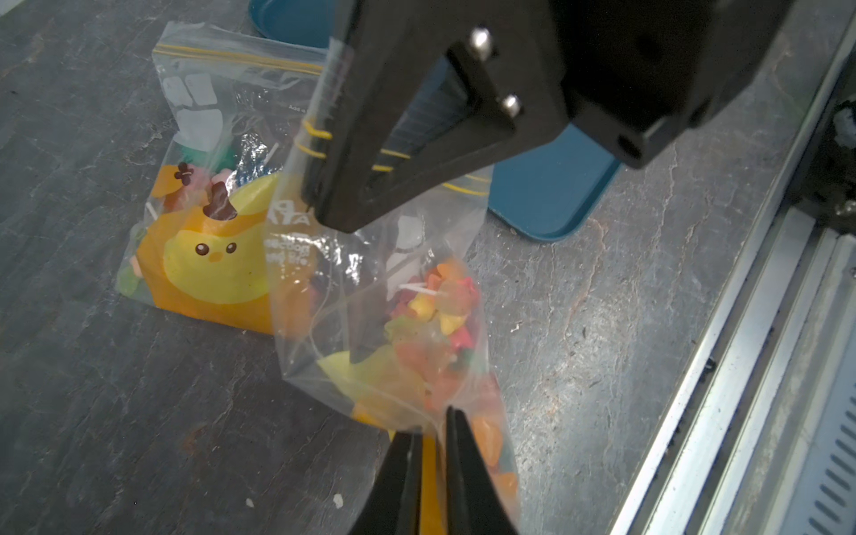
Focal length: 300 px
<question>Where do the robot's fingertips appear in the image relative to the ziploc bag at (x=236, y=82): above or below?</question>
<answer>In the image, the robot's fingertips are below the ziploc bag at (x=236, y=82).</answer>
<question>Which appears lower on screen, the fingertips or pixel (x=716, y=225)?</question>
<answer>The fingertips are lower in the picture.</answer>
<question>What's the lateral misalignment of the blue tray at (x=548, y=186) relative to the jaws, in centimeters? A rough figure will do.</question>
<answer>10 centimeters right to line up with the blue tray at (x=548, y=186).</answer>
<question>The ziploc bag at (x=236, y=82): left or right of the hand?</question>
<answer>Should be left.</answer>
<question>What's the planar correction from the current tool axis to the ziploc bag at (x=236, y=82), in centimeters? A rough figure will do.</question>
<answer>To line the gripper up with the ziploc bag at (x=236, y=82) in its own frame, it should move 14 centimeters left and 10 centimeters up.</answer>
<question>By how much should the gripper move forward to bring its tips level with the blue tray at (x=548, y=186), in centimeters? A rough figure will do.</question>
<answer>19 centimeters.</answer>
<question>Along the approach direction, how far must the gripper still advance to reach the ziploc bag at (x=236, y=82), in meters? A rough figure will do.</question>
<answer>0.19 meters more.</answer>
